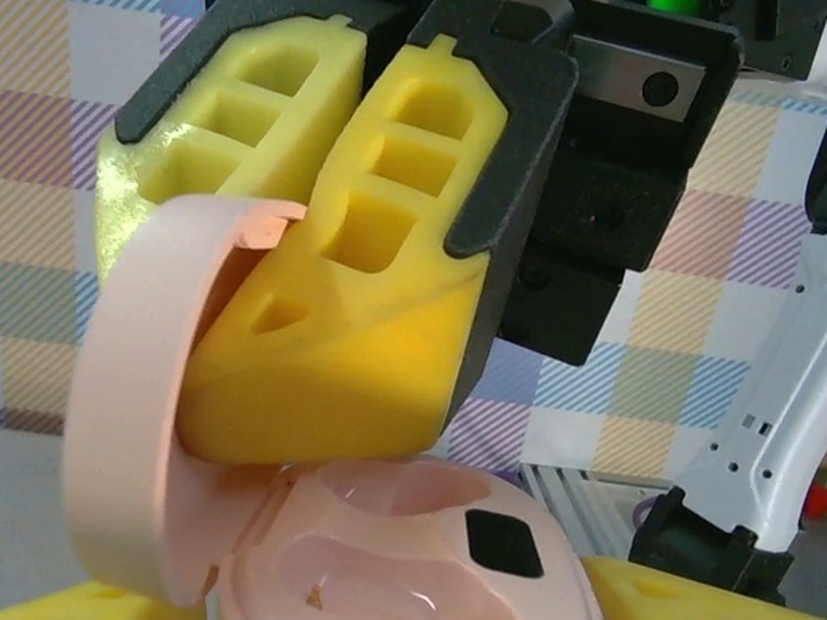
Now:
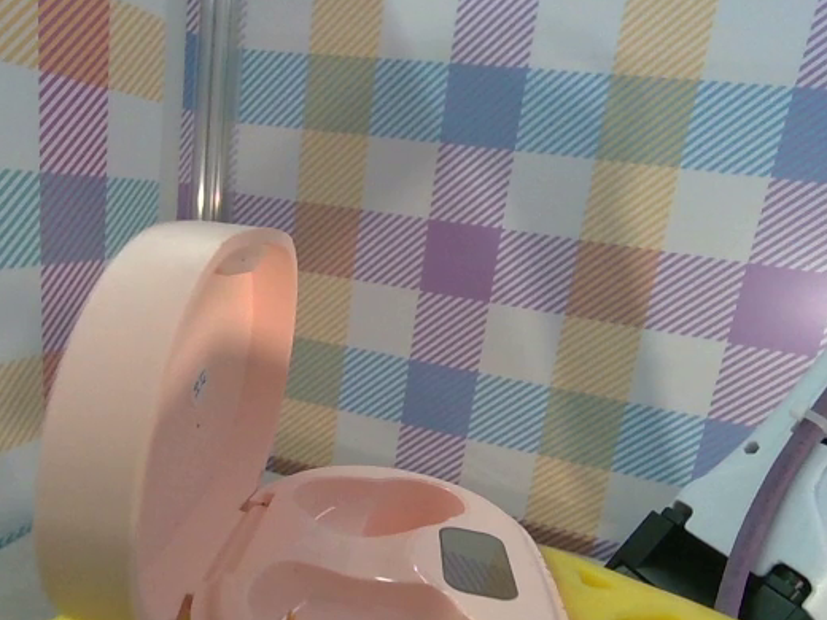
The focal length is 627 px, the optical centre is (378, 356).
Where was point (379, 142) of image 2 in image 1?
[82, 9]
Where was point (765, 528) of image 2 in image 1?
moved
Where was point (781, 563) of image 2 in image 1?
moved
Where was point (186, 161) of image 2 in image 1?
out of view
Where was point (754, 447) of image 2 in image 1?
moved
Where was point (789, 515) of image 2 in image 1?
moved
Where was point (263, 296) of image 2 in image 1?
moved
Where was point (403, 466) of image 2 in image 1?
hidden
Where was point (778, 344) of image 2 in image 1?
hidden
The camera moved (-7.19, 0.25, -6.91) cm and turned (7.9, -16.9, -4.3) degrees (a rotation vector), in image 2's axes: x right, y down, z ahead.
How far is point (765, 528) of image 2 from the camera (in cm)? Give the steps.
In image 1: it moved, so can't triangulate
Estimated depth ≈ 22.2 cm
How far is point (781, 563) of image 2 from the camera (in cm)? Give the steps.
In image 1: it moved, so can't triangulate
Estimated depth ≈ 21.5 cm
